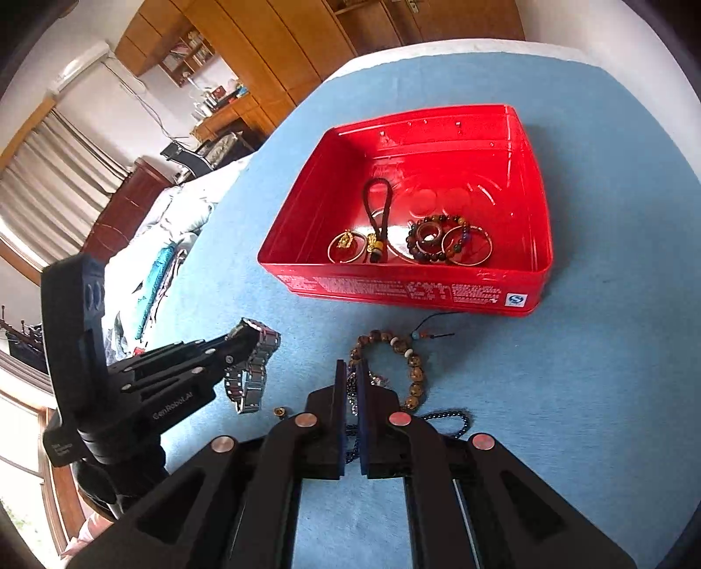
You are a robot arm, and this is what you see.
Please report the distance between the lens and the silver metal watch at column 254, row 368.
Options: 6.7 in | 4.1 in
6.7 in
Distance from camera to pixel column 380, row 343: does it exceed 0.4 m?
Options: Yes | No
No
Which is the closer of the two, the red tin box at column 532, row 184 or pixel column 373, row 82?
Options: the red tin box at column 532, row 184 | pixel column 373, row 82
the red tin box at column 532, row 184
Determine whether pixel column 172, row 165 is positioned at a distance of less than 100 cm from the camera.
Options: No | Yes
No
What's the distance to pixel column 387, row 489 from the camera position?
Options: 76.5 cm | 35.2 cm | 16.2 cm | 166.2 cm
16.2 cm
